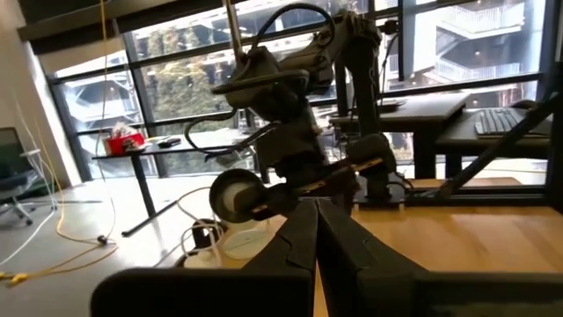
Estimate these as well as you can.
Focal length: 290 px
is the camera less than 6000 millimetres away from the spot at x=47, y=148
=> yes
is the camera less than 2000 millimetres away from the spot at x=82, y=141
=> no
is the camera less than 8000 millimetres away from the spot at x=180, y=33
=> yes
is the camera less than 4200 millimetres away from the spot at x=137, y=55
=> yes
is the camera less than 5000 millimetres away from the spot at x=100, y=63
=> yes
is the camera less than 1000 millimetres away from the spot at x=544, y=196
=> yes
